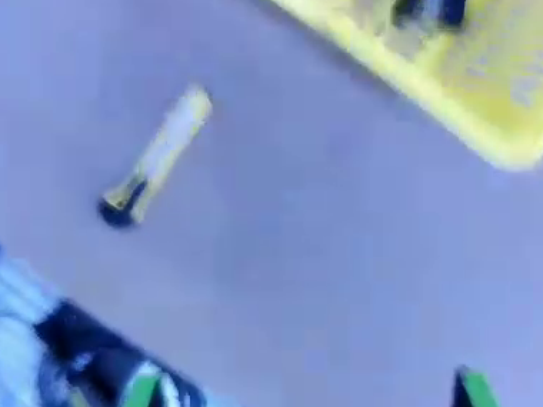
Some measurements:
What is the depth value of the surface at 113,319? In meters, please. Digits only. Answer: 0.481
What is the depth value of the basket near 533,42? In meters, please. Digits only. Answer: 0.307
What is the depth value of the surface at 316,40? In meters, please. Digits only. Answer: 0.427
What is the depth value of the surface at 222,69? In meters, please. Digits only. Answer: 0.431
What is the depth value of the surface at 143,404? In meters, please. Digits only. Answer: 0.117
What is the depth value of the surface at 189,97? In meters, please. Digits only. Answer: 0.428
